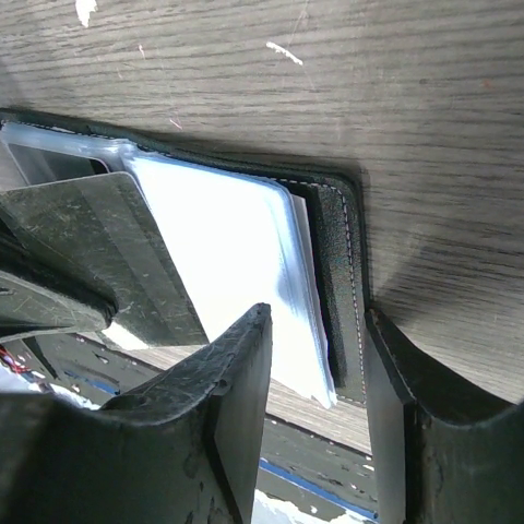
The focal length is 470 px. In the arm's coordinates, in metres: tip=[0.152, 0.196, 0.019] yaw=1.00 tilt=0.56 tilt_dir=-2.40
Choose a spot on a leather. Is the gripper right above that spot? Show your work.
Leather: at (328, 188)
Spot straight below the gripper: (316, 317)
Offset right in the image ≈ 0.001 m
Offset up in the image ≈ 0.047 m
Image right, in the arm's axes = (cos(yaw), sin(yaw)) = (cos(1.00), sin(1.00)) = (0.540, 0.841)
Image up, in the arm's axes = (-sin(yaw), cos(yaw)) = (-0.841, 0.540)
Move = offset right × image right + offset up × image up = 0.001 × (0.540, 0.841) + 0.047 × (-0.841, 0.540) = (-0.039, 0.026) m
New position = tip + move = (0.152, 0.196) + (-0.039, 0.026) = (0.113, 0.222) m
Distance to move = √((-0.039)² + 0.026²) = 0.047 m
Lined up (within 0.02 m)? 0.047 ≥ 0.02, so no
